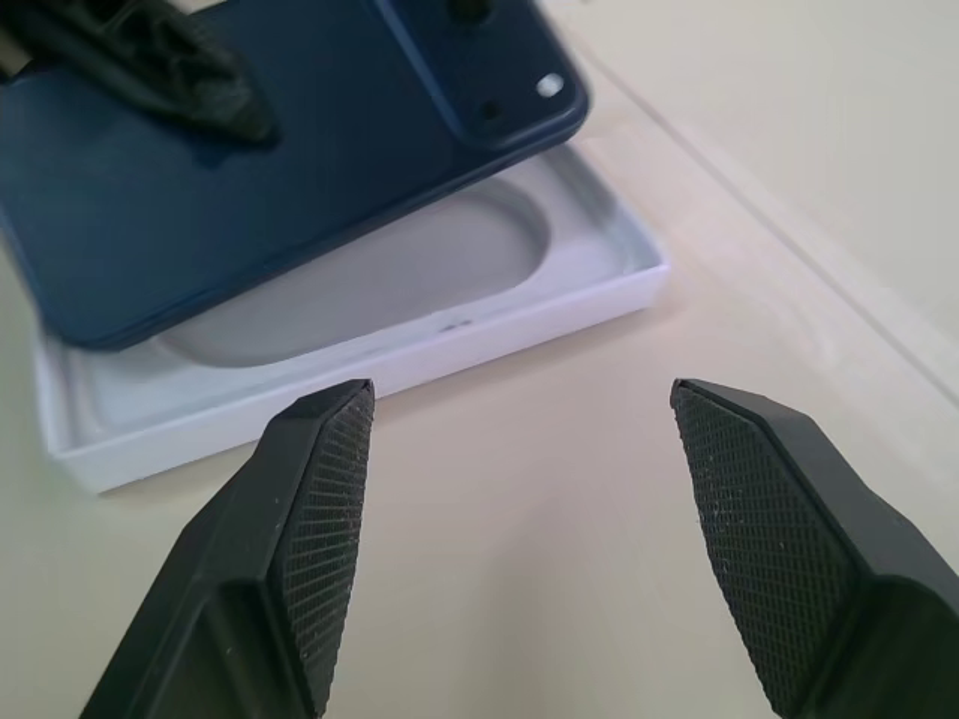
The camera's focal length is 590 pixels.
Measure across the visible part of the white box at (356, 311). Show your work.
Actual size ≈ 19.9 cm
Opposite edges: (41, 419), (635, 216)
Size in pixels = √((635 − 41)² + (419 − 216)²) = 628 px
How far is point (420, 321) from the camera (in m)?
0.184
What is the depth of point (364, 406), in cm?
9.8
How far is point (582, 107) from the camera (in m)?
0.162
